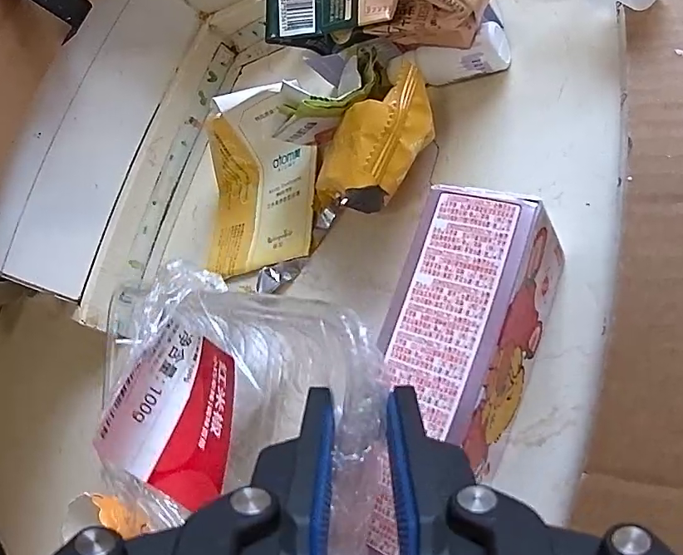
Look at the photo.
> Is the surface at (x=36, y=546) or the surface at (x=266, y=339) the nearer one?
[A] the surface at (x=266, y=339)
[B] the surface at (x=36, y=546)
A
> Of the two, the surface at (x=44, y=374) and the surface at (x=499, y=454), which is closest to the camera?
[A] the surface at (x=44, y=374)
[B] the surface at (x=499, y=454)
B
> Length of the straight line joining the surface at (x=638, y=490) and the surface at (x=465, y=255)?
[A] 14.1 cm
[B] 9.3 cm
B
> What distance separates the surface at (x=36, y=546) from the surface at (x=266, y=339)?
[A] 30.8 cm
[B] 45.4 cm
B
